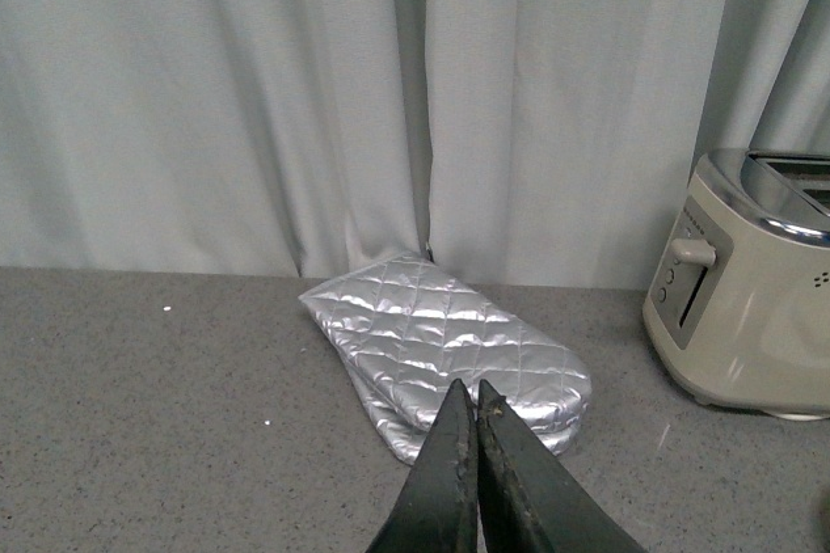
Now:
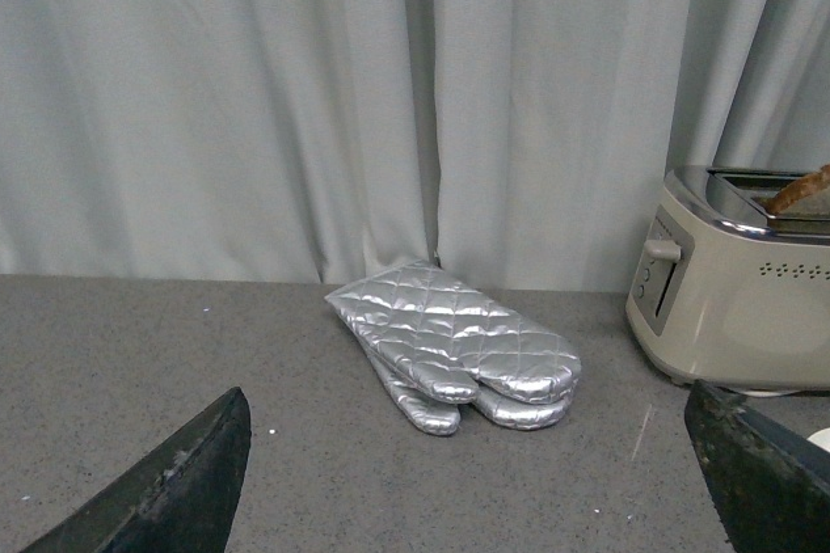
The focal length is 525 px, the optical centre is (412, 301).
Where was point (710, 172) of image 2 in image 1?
[751, 156]
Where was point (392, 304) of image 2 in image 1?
[375, 306]
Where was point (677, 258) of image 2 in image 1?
[710, 263]
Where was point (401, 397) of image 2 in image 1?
[381, 421]
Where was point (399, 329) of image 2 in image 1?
[381, 337]
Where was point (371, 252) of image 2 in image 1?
[355, 243]
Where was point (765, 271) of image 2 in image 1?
[820, 283]
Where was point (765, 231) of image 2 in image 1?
[821, 234]
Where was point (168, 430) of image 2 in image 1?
[108, 459]
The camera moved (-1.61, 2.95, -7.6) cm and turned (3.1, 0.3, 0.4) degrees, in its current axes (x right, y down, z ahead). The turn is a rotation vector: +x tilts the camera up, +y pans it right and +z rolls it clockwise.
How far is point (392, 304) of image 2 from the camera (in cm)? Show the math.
Same point in image 1: (375, 306)
Lens distortion: small
Corrected for the turn = (375, 306) rotated by (-3.1, -0.3, -0.4) degrees = (372, 335)
Parallax in y = 335 - 304 = 31 px
Pixels from centre = 335 - 301 = 34 px
Depth = (focal length · move down - pixels from centre · move ahead) / parallax = (525 · 2.95 - 34 · (-7.6)) / 31 = (1548.75 - (-258.4)) / 31 = 1807.15 / 31 = 58.3 cm
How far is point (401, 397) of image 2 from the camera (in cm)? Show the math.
Same point in image 1: (381, 421)
Lens distortion: small
Corrected for the turn = (381, 421) rotated by (-3.1, -0.3, -0.4) degrees = (379, 452)
Parallax in y = 452 - 397 = 55 px
Pixels from centre = 452 - 301 = 151 px
Depth = (focal length · move down - pixels from centre · move ahead) / parallax = (525 · 2.95 - 151 · (-7.6)) / 55 = (1548.75 - (-1147.6)) / 55 = 2696.35 / 55 = 49.0 cm
